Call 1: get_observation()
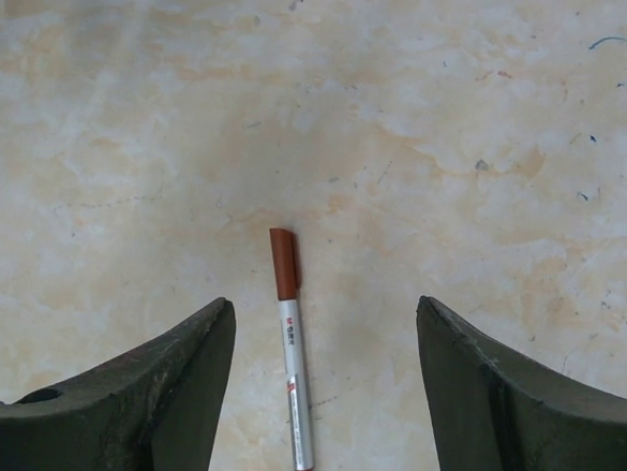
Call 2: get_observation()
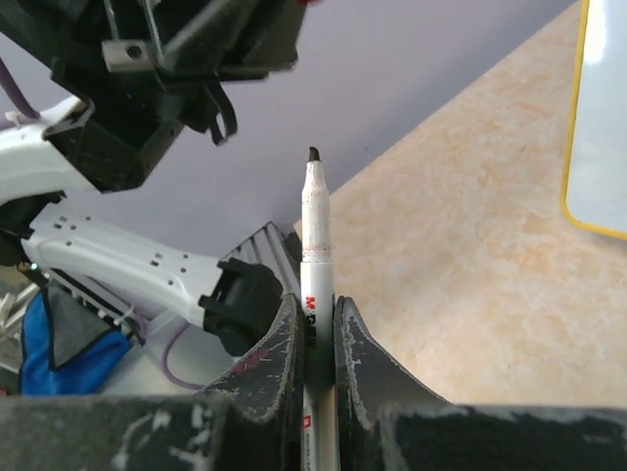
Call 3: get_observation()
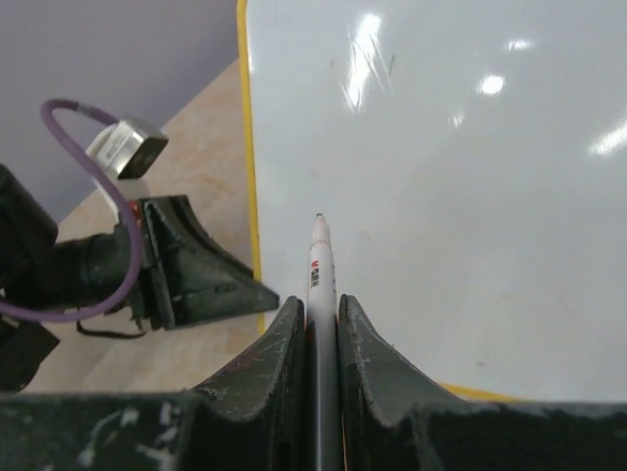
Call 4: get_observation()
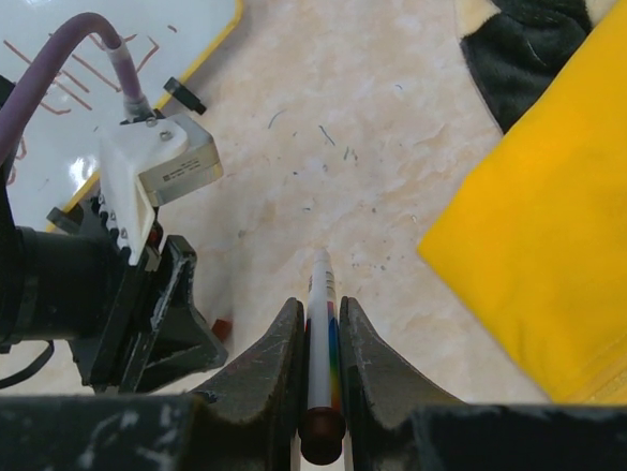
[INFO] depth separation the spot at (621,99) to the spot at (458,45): 10.4 centimeters.
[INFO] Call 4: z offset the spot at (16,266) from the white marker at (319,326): 8.6 centimeters.
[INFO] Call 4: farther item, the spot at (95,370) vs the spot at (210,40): The spot at (210,40).
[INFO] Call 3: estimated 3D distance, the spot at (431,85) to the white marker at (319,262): 16.4 centimeters.
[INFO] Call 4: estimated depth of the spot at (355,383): 8.4 centimeters.
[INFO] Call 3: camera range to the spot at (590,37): 23.2 centimeters.
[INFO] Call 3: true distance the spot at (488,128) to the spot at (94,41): 53.9 centimeters.
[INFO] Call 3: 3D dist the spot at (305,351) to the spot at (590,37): 23.5 centimeters.
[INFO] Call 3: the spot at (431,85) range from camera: 27.1 centimeters.
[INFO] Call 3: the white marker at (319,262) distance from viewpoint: 15.8 centimeters.
